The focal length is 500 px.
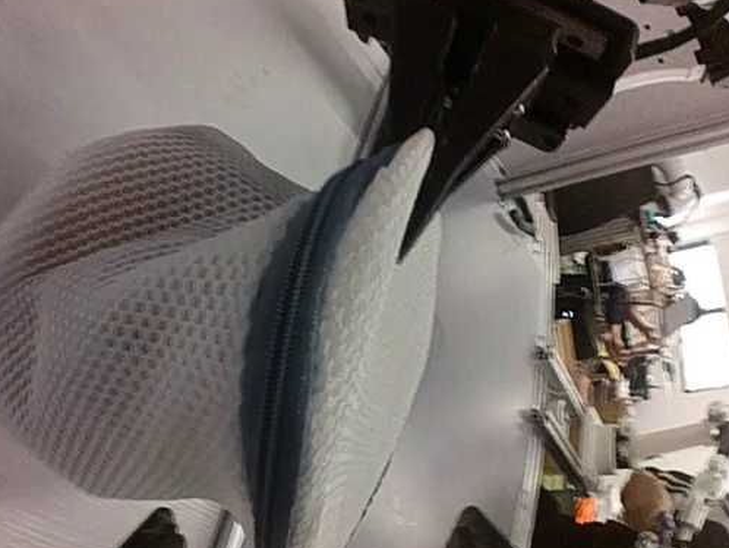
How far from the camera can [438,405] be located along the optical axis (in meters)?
0.538

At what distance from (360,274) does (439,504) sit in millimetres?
485

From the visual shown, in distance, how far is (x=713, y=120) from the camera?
1.962 ft

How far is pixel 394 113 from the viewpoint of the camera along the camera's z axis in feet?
0.487

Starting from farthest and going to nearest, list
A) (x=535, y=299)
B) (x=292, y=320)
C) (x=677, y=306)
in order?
(x=677, y=306), (x=535, y=299), (x=292, y=320)

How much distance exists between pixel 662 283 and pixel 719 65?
9.282ft

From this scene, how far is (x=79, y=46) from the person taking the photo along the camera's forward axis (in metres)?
0.272

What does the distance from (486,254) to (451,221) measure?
0.113 m

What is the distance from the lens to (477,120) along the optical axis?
14.5 cm

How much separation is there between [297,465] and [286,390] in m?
0.016

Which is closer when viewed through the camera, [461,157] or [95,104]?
[461,157]

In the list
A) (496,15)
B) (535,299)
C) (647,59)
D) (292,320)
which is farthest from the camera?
(535,299)

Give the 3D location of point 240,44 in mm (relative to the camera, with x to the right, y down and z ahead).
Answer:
(-106, -203, 400)

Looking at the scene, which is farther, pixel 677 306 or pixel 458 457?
pixel 677 306

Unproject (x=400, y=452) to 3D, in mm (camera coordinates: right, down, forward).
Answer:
(36, 171, 463)

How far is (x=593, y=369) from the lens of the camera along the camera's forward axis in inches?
123.77

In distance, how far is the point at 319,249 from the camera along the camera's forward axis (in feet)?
0.330

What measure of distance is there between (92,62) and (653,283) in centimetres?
316.9

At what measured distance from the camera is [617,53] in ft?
0.476

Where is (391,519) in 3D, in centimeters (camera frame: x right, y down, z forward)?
(2.9, 23.0, 43.3)

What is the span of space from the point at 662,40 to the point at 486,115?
365 mm

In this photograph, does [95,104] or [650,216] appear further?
[650,216]

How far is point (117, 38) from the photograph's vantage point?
298mm
